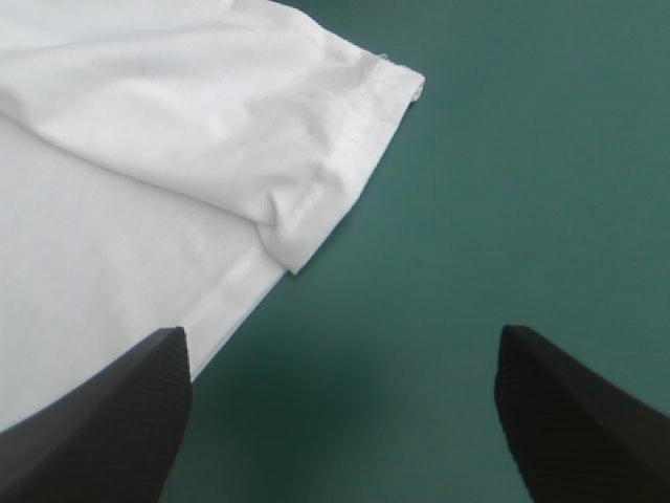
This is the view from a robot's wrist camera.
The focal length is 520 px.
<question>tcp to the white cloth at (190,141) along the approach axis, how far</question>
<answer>Looks like 145 mm.</answer>
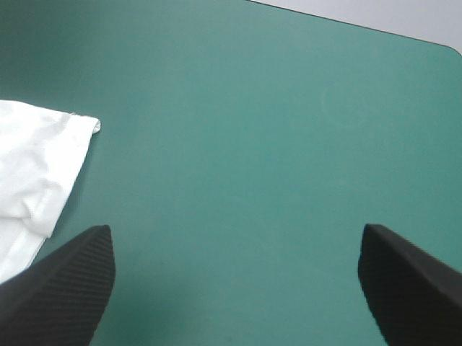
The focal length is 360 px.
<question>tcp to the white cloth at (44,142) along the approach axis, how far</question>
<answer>Looks like 202 mm.</answer>
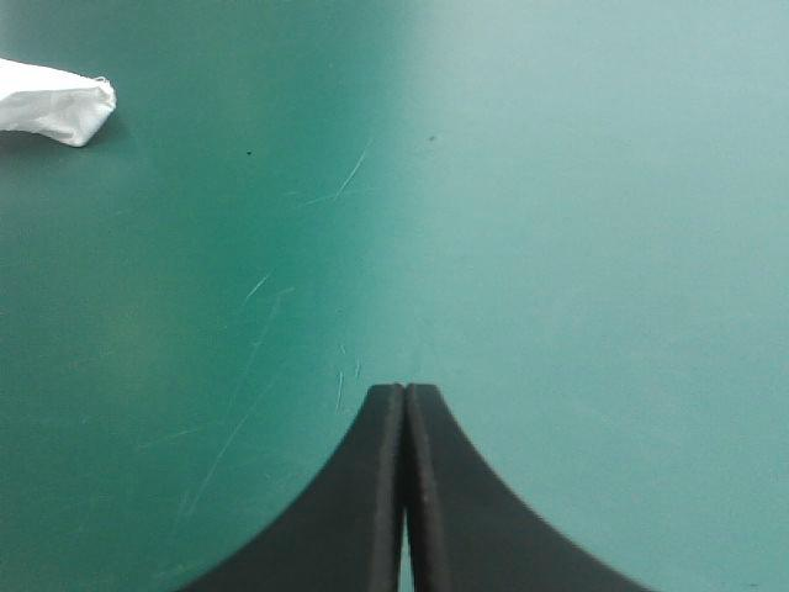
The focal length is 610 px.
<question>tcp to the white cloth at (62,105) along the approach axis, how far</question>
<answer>Looks like 204 mm.</answer>
